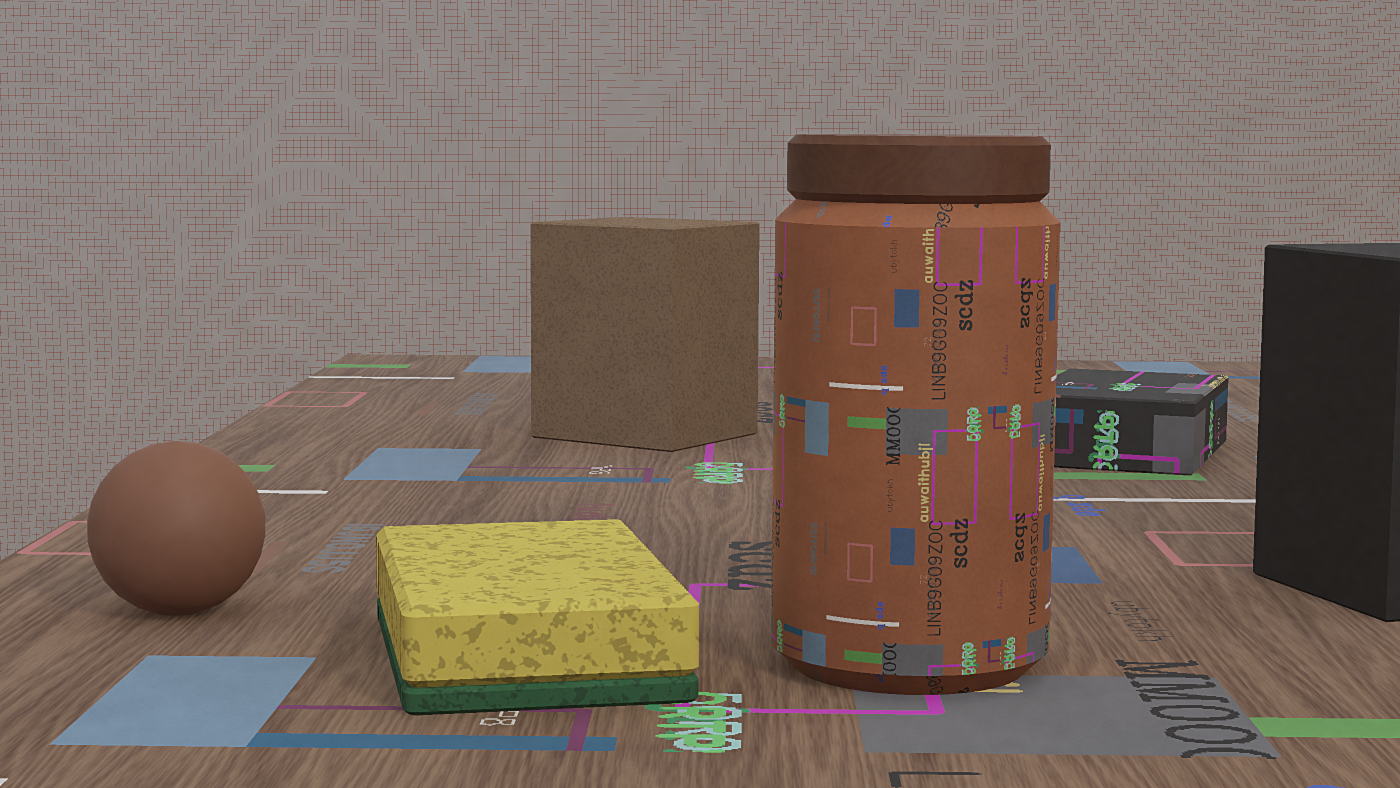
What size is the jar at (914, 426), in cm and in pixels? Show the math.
Actual size ~ 12.7 cm
Opposite edges: (911, 694), (919, 134)
Size in pixels = sqrt((919 - 911)**2 + (694 - 134)**2) = 560 px
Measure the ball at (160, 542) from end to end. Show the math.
Actual size ~ 4.5 cm
Opposite edges: (113, 590), (238, 465)
Size in pixels = sqrt((238 - 113)**2 + (590 - 465)**2) = 177 px
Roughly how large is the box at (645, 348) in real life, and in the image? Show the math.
Actual size ~ 9.1 cm
Opposite edges: (645, 218), (645, 448)
Size in pixels = 448 - 218 = 230 px
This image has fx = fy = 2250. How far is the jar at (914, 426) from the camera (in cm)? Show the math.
Depth = focal length * actual size / size in pixels = 2250 * 12.7 / 560 = 51.0 cm
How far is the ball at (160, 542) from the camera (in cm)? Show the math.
Depth = focal length * actual size / size in pixels = 2250 * 4.5 / 177 = 57.2 cm
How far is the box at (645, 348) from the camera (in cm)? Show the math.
Depth = focal length * actual size / size in pixels = 2250 * 9.1 / 230 = 89.0 cm
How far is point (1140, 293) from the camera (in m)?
4.241
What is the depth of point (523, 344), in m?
3.935
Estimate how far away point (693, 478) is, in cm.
82.2
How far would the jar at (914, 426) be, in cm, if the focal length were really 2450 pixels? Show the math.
Depth = focal length * actual size / size in pixels = 2450 * 12.7 / 560 = 55.6 cm
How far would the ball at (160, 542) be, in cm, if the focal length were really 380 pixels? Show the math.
Depth = focal length * actual size / size in pixels = 380 * 4.5 / 177 = 9.7 cm
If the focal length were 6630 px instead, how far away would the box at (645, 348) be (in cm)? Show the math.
Depth = focal length * actual size / size in pixels = 6630 * 9.1 / 230 = 262.3 cm
